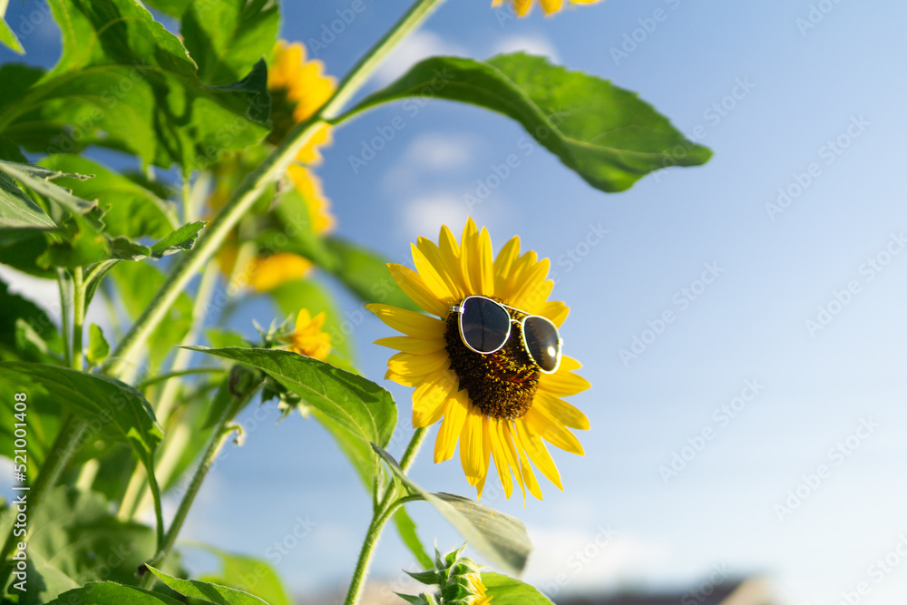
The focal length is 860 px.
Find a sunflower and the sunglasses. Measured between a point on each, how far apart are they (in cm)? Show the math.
Sunflower: at (473, 379), depth ≈ 47.3 cm
Sunglasses: at (497, 331), depth ≈ 45.4 cm
Gap in the image plane ≈ 2.9 cm
Depth gap = 47.3 - 45.4 = 1.9 cm
Distance = √(gap in the image plane² + depth gap²) = √(2.9² + 1.9²) = 3.5 cm
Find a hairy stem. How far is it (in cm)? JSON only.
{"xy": [197, 481], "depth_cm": 44.9}
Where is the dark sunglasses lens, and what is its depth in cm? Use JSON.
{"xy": [542, 342], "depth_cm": 45.8}
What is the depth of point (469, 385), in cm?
47.4
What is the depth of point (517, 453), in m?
0.478
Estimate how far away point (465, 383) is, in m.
0.473
